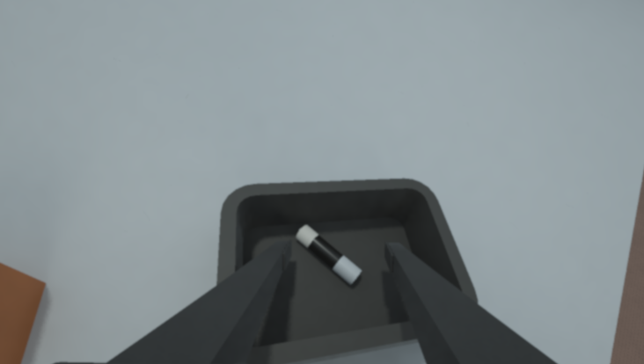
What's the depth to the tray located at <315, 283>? 16.7 cm.
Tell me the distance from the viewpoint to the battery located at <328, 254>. 16.8 cm.
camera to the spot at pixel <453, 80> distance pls 31.9 cm.
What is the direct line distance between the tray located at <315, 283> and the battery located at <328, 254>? 1.8 cm.
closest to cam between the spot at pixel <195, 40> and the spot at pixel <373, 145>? The spot at pixel <373, 145>.
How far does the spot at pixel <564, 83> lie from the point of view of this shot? 35.5 cm.
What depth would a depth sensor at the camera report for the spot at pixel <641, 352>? 99.8 cm.
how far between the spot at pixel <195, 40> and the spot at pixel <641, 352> 169.9 cm.
